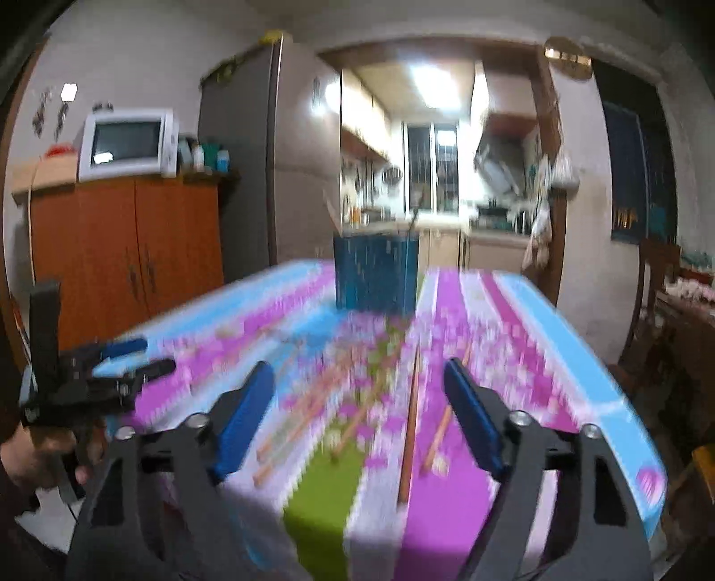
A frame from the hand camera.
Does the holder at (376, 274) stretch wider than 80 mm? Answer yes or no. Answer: yes
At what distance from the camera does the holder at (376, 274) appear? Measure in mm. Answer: 447 mm
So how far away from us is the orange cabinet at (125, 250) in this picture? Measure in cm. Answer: 64.9 cm
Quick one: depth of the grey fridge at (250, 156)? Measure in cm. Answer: 100.7 cm
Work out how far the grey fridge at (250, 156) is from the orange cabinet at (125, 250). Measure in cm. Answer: 65.1 cm
